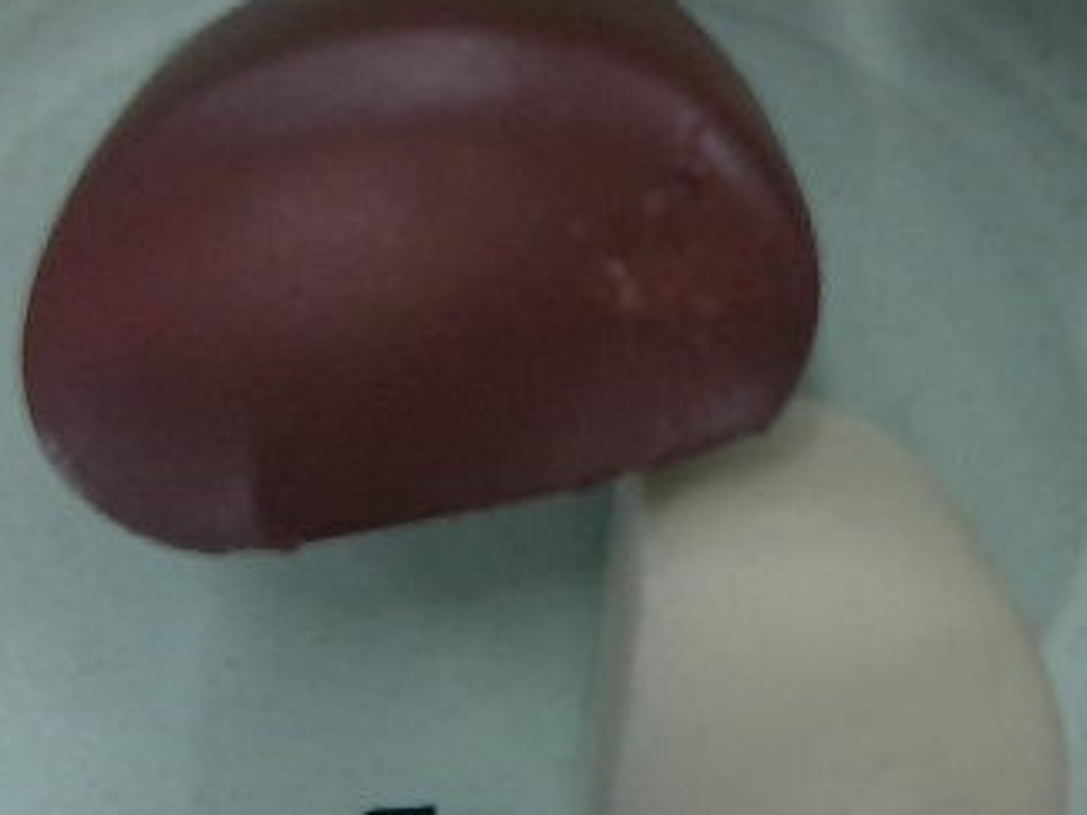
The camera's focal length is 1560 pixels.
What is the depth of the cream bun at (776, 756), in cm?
13.7
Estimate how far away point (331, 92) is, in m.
0.11
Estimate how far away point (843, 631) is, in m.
0.13
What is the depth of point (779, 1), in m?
0.14
